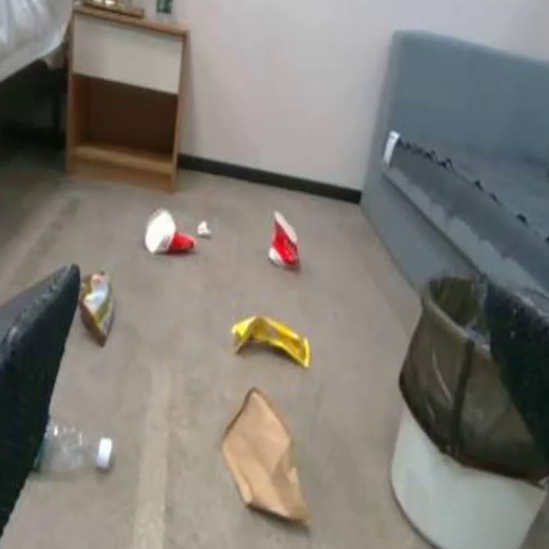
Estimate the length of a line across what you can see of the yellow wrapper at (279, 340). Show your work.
Real size ≈ 17.6 cm
Opposite edges: (231, 329), (310, 348)
Size in pixels = √((310 - 231)² + (348 - 329)²) = 81 px
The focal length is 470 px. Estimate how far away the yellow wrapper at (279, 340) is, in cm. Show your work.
Distance = focal length · real size / size in pixels = 470 · 17.6 / 81 = 102.1 cm
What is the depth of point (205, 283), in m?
1.176
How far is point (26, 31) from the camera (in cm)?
115.8
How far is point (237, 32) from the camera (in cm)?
178.5
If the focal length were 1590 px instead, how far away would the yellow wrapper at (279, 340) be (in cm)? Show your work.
Distance = focal length · real size / size in pixels = 1590 · 17.6 / 81 = 345.5 cm
